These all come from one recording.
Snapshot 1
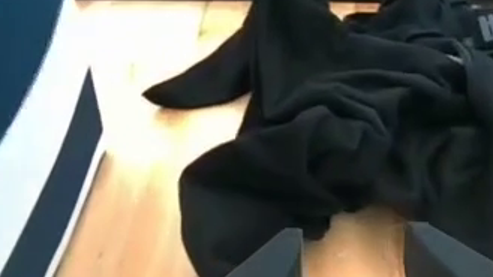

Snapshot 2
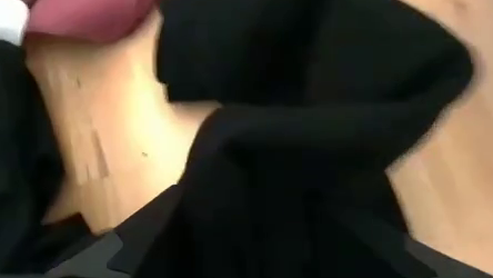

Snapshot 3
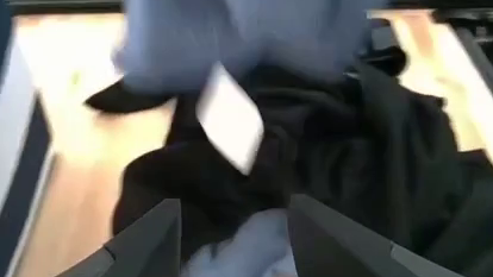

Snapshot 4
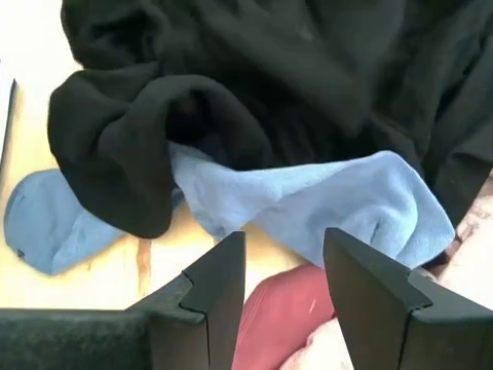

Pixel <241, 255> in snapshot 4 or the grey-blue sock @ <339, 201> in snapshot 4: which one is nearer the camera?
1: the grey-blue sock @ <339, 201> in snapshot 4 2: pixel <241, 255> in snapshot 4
2
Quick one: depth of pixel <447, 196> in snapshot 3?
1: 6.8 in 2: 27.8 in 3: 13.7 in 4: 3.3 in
3
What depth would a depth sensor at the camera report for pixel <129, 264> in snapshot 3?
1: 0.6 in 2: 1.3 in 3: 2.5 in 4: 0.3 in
3
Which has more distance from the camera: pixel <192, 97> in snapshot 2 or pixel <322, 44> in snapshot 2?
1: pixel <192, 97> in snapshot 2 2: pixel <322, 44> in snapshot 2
1
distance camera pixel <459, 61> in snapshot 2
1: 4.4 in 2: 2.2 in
1
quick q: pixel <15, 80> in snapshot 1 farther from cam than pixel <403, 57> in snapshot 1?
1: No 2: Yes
1
